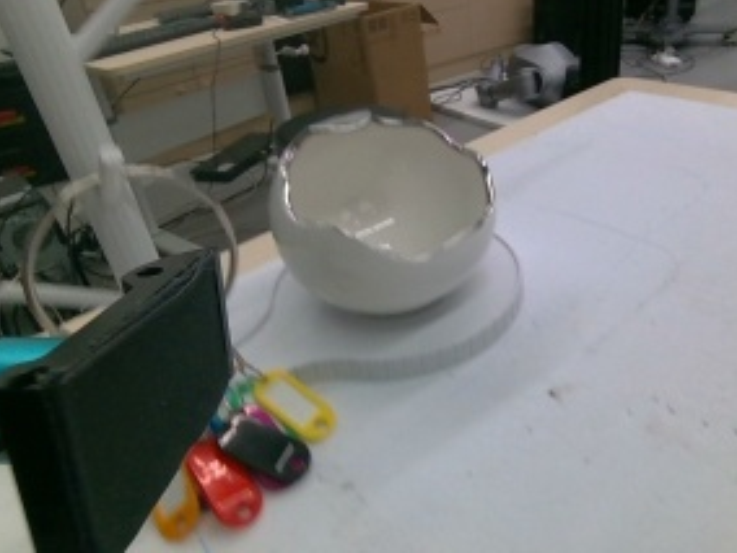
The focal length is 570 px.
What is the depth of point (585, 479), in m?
0.254
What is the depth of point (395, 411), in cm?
29.9
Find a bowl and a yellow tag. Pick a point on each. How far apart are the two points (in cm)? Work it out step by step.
Bowl: at (382, 193), depth ≈ 38.8 cm
Yellow tag: at (286, 395), depth ≈ 30.2 cm
Gap across the image ≈ 12.4 cm
Depth gap = 38.8 - 30.2 = 8.6 cm
Straight-line distance = √(gap across the image² + depth gap²) = √(12.4² + 8.6²) = 15.1 cm
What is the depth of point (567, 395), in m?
0.298
